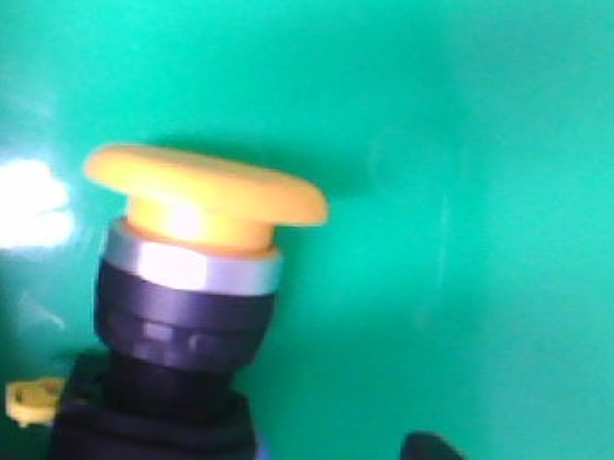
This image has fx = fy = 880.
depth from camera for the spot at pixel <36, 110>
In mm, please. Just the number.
145
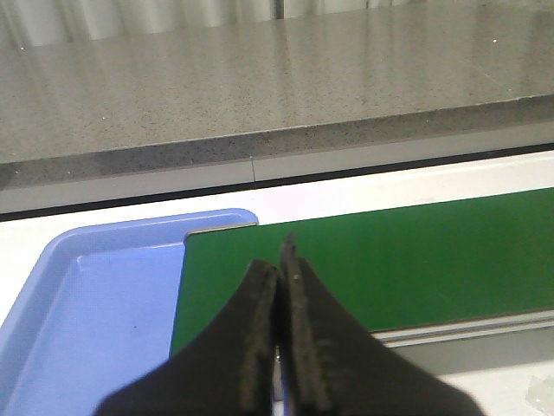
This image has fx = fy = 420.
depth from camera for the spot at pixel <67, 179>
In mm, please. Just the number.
604
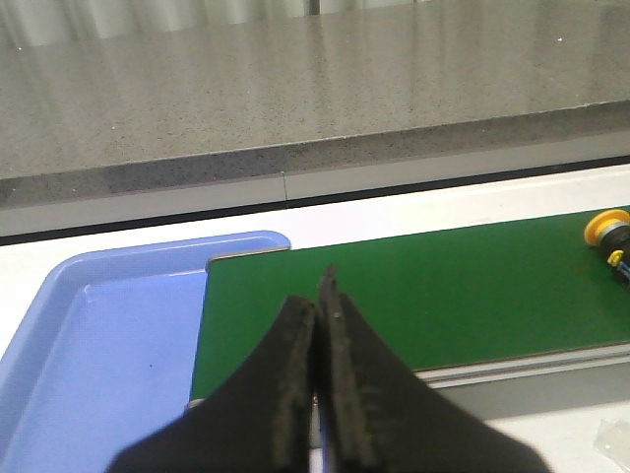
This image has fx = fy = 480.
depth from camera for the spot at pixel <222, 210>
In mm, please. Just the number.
638
